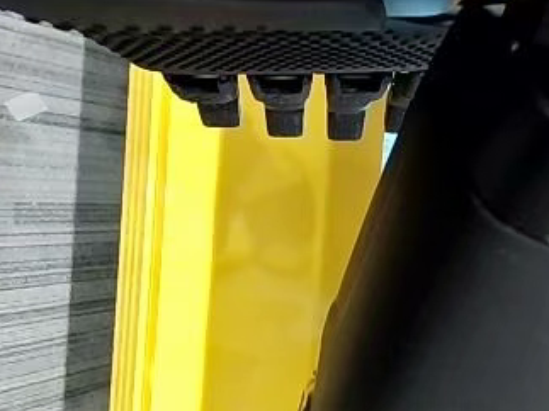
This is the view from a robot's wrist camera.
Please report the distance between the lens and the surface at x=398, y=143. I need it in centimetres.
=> 6.8 centimetres
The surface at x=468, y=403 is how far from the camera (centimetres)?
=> 6.7 centimetres
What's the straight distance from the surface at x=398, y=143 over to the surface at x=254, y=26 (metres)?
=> 0.027 metres
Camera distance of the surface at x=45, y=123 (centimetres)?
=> 64.7 centimetres
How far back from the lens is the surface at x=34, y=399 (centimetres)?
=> 67.3 centimetres
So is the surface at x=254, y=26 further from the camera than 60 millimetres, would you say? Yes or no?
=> yes
